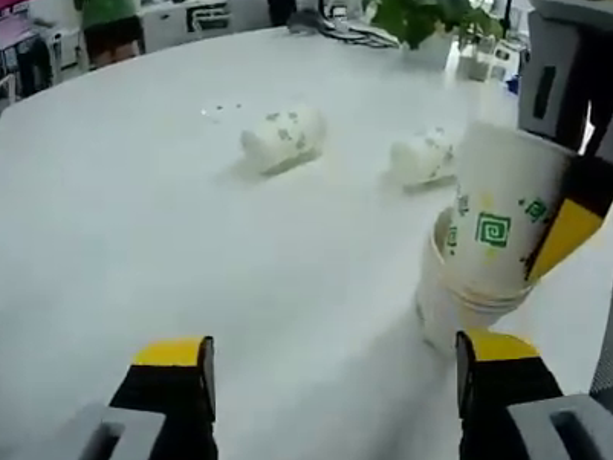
Roughly how much farther back than the spot at (x=353, y=255) is the spot at (x=106, y=57)? Tell me briefly.
by 1446 mm
The spot at (x=127, y=43) — depth? Tell me briefly.
Close to 1781 mm.
From the camera, how far is the spot at (x=243, y=370)? Tell me briefly.
Maybe 212 mm.
What distance separates the spot at (x=127, y=43) from the spot at (x=353, y=255)? Tell me briefly.
Around 2404 mm, point to point.
farther from camera: the spot at (x=580, y=34) than the spot at (x=252, y=410)?
No.
Find the depth of the spot at (x=467, y=222). Tell me briefly.
Roughly 148 mm.
